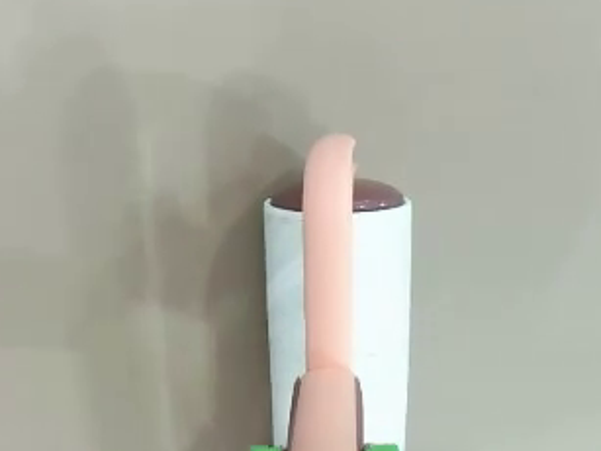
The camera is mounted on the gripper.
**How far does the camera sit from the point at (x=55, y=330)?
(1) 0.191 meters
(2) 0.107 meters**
1

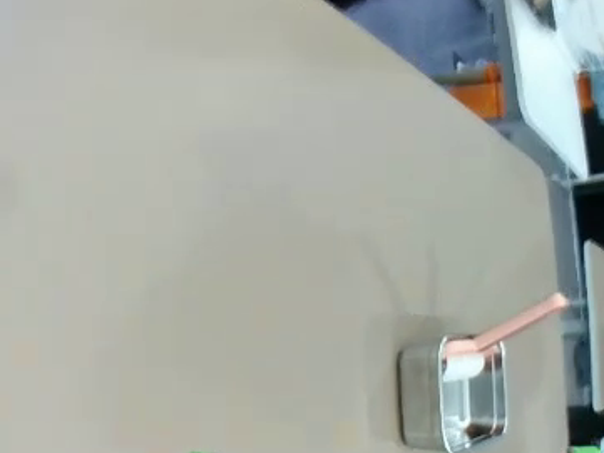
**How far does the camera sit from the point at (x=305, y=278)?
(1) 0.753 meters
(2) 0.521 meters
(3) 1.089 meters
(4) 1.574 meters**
2

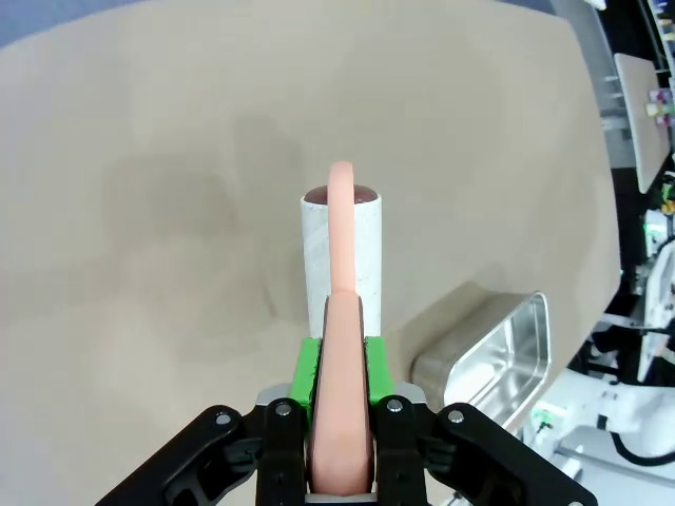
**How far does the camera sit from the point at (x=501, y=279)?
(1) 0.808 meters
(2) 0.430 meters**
2

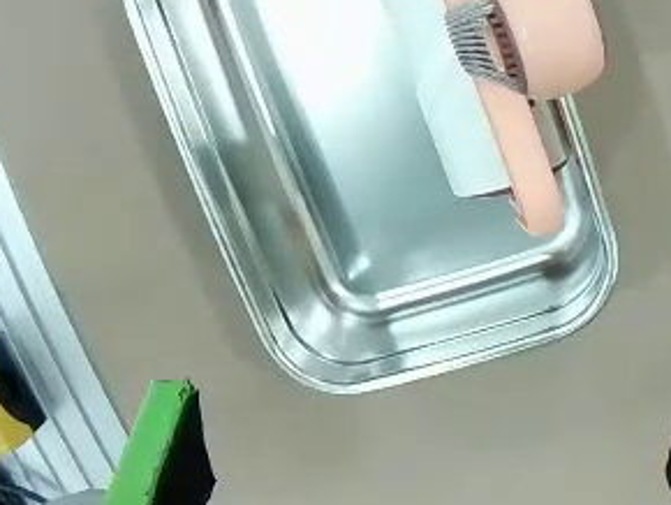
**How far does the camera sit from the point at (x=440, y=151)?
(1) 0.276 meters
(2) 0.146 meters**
1

